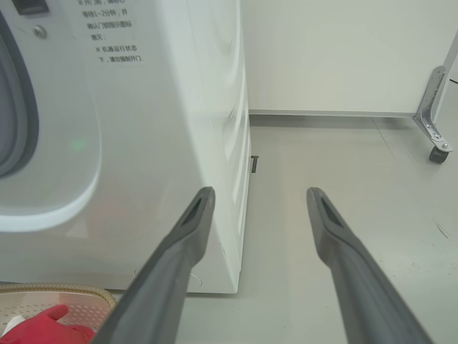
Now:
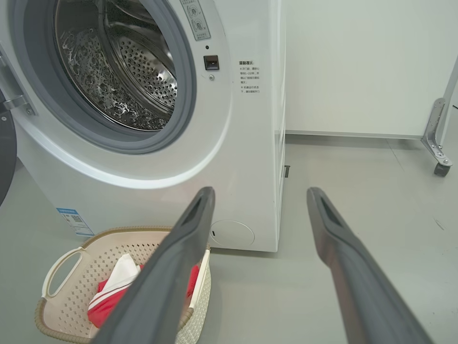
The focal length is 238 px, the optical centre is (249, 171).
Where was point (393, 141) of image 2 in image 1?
[380, 119]
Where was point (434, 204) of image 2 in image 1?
[433, 200]
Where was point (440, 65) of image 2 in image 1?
[443, 22]
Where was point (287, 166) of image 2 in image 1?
[254, 157]
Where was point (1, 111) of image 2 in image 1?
out of view
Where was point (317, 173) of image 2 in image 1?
[291, 165]
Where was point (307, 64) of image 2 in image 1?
[274, 23]
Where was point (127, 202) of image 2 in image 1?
[1, 246]
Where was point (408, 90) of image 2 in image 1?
[402, 56]
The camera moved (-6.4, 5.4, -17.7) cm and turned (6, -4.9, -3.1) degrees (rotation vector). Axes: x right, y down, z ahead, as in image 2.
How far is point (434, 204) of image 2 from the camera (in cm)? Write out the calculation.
In image 1: (433, 200)
Lens distortion: too large to triangulate
Estimated depth ≈ 68.7 cm
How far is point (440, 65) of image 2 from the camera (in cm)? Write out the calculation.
In image 1: (443, 22)
Lens distortion: too large to triangulate
Estimated depth ≈ 72.4 cm
